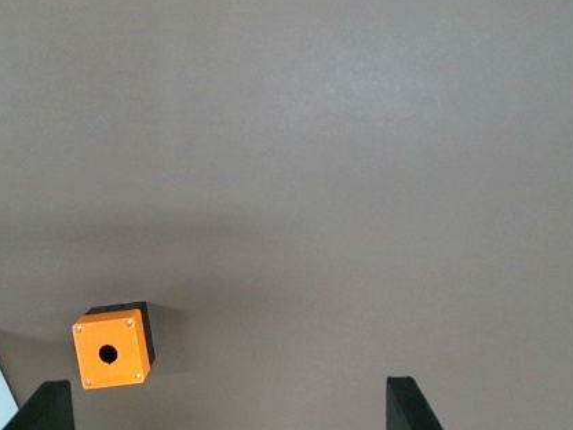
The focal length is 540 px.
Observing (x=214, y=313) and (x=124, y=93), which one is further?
(x=214, y=313)

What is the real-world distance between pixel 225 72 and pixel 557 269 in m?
0.465

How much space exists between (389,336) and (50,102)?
1.634 ft

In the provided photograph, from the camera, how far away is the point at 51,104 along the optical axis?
2.017 ft

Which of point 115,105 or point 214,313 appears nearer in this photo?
point 115,105

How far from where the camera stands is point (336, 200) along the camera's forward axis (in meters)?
0.641

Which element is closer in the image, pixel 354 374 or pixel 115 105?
pixel 115 105

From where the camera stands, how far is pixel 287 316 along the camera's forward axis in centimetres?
66.2

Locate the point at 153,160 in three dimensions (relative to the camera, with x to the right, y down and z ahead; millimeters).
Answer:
(-159, -65, 628)

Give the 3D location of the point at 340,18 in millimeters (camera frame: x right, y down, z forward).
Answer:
(63, -227, 608)

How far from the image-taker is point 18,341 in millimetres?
658

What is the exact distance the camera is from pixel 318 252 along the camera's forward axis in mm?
651

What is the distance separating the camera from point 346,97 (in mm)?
622

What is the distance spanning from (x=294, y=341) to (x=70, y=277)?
28.6 cm

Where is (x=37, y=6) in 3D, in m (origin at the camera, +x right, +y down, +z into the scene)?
(-0.290, -0.243, 0.597)

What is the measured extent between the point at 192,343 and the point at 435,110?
0.408m

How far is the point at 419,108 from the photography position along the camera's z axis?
0.626 meters

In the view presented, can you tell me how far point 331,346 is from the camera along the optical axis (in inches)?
26.36

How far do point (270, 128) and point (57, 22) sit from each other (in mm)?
279

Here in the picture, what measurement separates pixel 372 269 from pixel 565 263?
234 mm

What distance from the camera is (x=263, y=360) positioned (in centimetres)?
67.1
